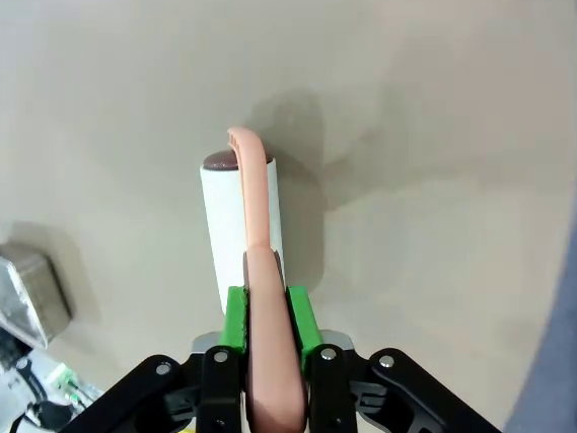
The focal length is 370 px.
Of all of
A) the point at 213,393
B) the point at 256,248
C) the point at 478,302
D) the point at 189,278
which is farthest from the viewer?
the point at 189,278

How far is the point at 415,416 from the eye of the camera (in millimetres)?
89

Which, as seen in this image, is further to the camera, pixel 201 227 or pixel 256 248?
pixel 201 227

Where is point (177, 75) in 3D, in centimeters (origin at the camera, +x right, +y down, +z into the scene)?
(-7.5, -9.7, 23.3)

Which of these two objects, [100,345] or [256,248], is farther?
[100,345]

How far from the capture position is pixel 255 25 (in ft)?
0.657

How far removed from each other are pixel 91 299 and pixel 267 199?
31.0 cm

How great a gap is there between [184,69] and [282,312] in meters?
0.179

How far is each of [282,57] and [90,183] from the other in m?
0.220

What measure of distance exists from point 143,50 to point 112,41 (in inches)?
1.50

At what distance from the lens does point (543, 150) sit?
0.162m

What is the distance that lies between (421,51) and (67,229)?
37.5 centimetres

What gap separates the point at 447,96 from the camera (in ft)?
0.571

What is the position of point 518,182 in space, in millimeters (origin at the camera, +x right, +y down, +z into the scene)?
(125, -19, 173)

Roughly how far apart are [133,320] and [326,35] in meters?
0.328

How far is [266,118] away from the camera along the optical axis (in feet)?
0.721

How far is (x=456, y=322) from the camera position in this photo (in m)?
0.216

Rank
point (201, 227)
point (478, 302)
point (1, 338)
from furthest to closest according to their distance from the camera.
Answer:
point (1, 338), point (201, 227), point (478, 302)

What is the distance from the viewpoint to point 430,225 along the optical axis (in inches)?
7.99

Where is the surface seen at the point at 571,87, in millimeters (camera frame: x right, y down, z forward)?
(148, -67, 143)

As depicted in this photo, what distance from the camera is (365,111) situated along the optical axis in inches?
7.66

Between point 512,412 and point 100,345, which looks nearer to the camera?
point 512,412

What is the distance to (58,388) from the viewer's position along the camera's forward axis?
0.773 metres
